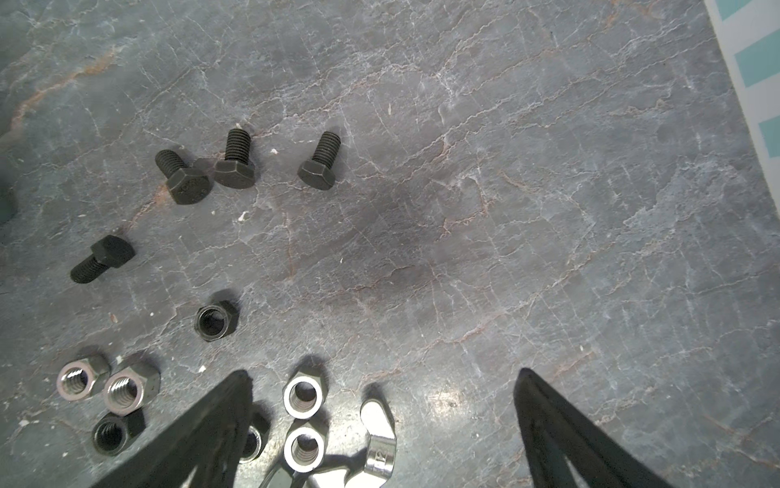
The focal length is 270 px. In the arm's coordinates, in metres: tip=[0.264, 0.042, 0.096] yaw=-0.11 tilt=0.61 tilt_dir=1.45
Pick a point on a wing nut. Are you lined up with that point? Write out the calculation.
Wing nut: at (380, 443)
Where the gripper would land if it went straight down: (378, 334)
Gap right in the image ~ 0.001 m
Gap up in the image ~ -0.056 m
Image right, in the arm's axes = (cos(yaw), sin(yaw)) = (cos(-0.11), sin(-0.11)) = (0.994, -0.110)
Image up, in the arm's axes = (-sin(yaw), cos(yaw)) = (0.110, 0.994)
Move = gap right * image right + gap up * image up = 0.001 * (0.994, -0.110) + (-0.056) * (0.110, 0.994) = (-0.005, -0.056) m
Goal = tip + move = (0.264, 0.042) + (-0.005, -0.056) = (0.259, -0.014) m
Length of the move = sqrt((-0.005)**2 + (-0.056)**2) = 0.056 m
Lined up (within 0.02 m)? 0.056 >= 0.02, so no
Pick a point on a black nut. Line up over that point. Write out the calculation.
Black nut: at (215, 321)
Where the gripper would land if it went straight down: (378, 334)
Gap right in the image ~ -0.105 m
Gap up in the image ~ 0.010 m
Image right, in the arm's axes = (cos(yaw), sin(yaw)) = (cos(-0.11), sin(-0.11)) = (0.994, -0.110)
Image up, in the arm's axes = (-sin(yaw), cos(yaw)) = (0.110, 0.994)
Move = gap right * image right + gap up * image up = -0.105 * (0.994, -0.110) + 0.010 * (0.110, 0.994) = (-0.103, 0.021) m
Goal = tip + move = (0.264, 0.042) + (-0.103, 0.021) = (0.161, 0.063) m
Length of the move = sqrt((-0.103)**2 + 0.021**2) = 0.105 m
Already lined up (within 0.02 m)? 0.105 >= 0.02, so no
